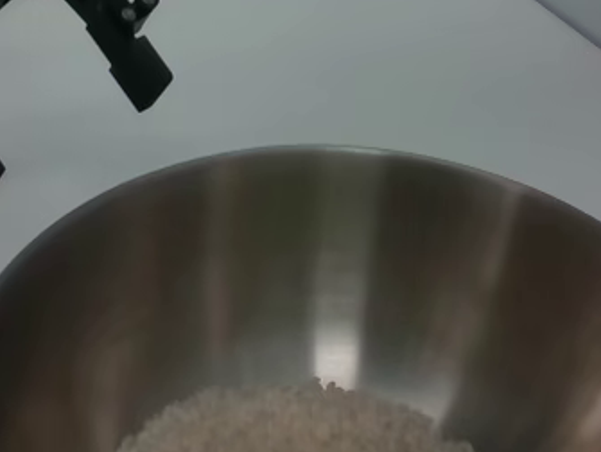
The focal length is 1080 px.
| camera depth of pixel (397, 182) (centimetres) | 40 |
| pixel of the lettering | Not in view |
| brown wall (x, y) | Not in this picture |
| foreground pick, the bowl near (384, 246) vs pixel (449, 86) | bowl near (384, 246) |
